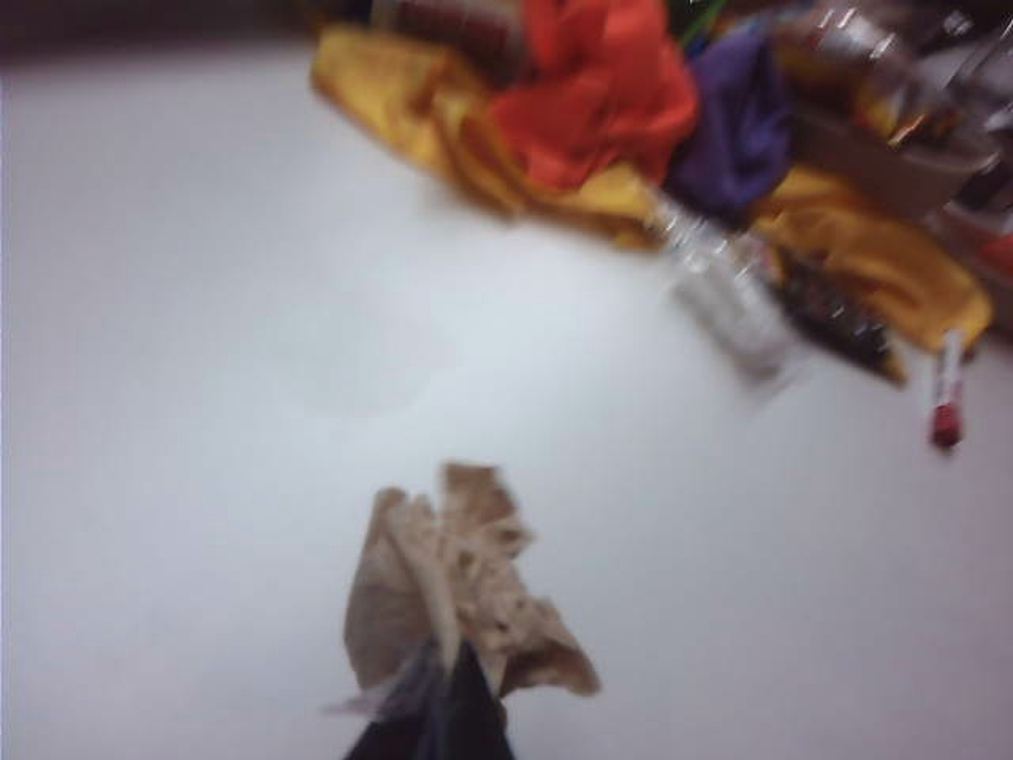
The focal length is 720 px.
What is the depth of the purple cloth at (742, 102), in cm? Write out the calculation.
Actual span ≈ 13.4 cm
Opposite edges: (717, 216), (757, 35)
Span in pixels = sqrt((757 - 717)^2 + (216 - 35)^2) = 185 px
Depth = focal length * actual span / span in pixels = 720 * 13.4 / 185 = 52.2 cm
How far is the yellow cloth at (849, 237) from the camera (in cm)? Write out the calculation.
Actual span ≈ 19.4 cm
Opposite edges: (778, 186), (980, 331)
Span in pixels = sqrt((980 - 778)^2 + (331 - 186)^2) = 249 px
Depth = focal length * actual span / span in pixels = 720 * 19.4 / 249 = 56.1 cm
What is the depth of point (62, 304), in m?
0.276
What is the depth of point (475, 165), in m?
0.440
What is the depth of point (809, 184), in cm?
56.8
